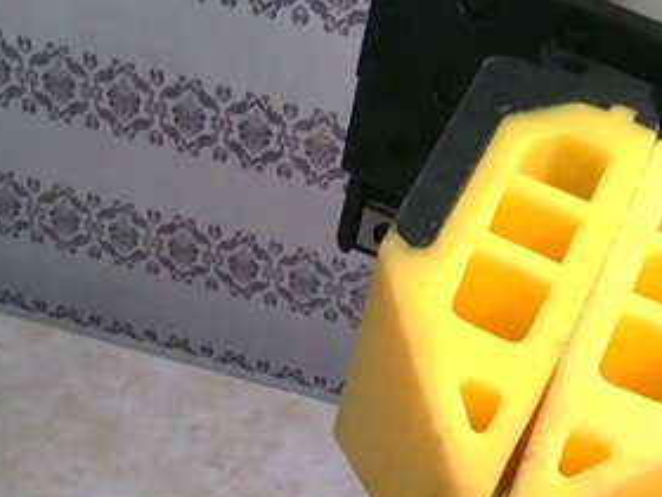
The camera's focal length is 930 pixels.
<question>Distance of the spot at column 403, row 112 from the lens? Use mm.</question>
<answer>164 mm.</answer>
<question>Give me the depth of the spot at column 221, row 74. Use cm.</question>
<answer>81.8 cm.</answer>
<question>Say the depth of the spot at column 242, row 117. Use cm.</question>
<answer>83.0 cm.</answer>
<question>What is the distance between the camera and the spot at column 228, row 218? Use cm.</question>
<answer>87.8 cm.</answer>
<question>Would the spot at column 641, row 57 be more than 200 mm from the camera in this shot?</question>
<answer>No.</answer>
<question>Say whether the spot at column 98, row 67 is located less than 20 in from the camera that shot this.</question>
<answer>No.</answer>
